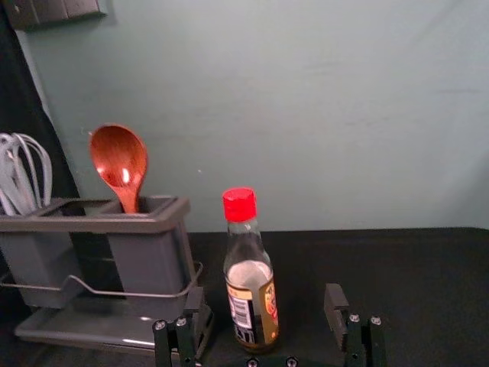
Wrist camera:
Along the viewing direction, how far away is the bottle? 274mm
Do you know how wide the bottle is? 46mm
What is the true length of the bottle, not its size in pixels? 164mm
